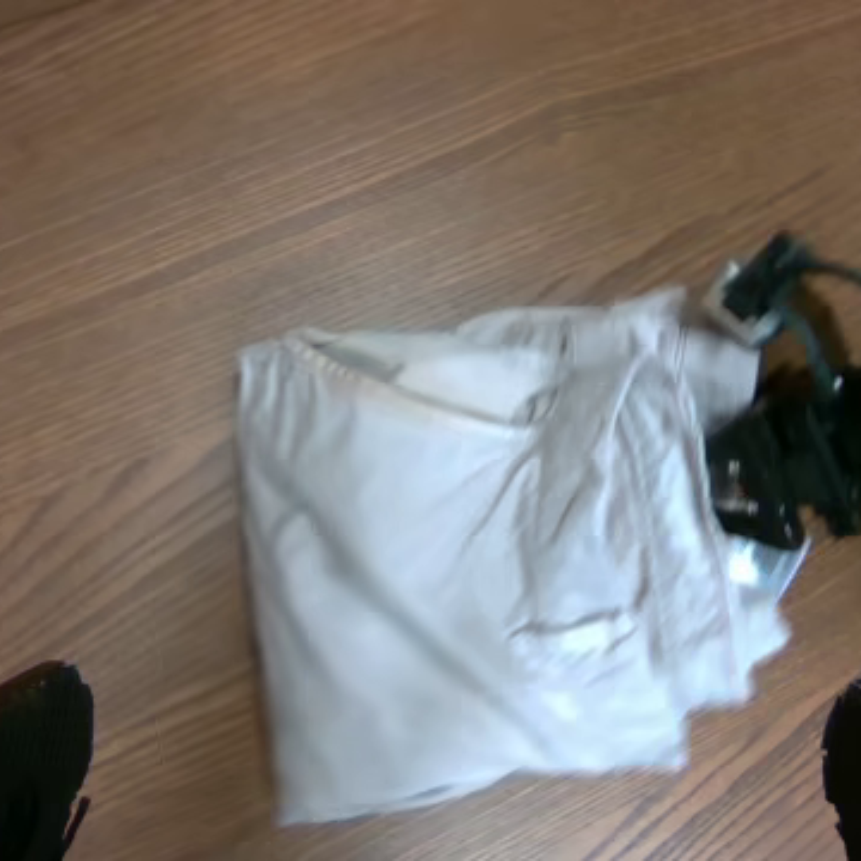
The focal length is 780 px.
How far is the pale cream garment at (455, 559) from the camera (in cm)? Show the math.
Actual span ~ 22.4 cm
Edges: (253, 582), (719, 530)
Span in the image = sqrt((719 - 253)**2 + (582 - 530)**2) = 469 px
Depth = focal length * actual span / span in the image = 780 * 22.4 / 469 = 37.3 cm
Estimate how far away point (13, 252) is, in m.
0.414
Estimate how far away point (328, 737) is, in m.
0.367
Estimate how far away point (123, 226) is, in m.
0.426
